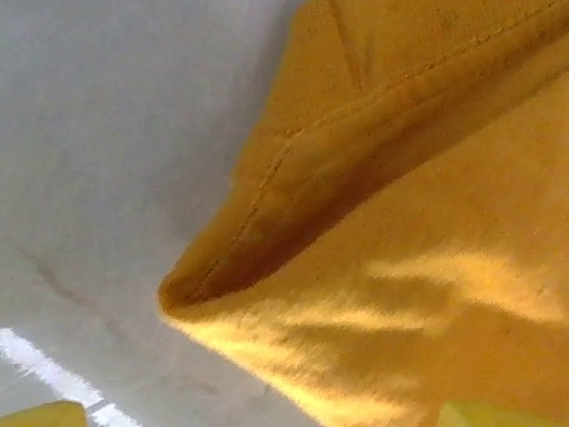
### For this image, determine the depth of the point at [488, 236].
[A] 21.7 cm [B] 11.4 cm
B

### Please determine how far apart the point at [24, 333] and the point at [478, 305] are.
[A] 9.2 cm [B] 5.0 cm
A

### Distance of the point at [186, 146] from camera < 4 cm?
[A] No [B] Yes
A

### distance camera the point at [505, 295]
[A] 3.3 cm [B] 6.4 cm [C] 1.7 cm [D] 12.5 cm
D

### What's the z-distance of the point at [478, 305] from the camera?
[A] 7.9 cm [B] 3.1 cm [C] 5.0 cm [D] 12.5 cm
D

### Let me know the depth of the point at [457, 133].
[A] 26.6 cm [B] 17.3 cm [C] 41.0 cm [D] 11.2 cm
D

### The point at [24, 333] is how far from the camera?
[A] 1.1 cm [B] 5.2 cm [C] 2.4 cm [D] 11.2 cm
D

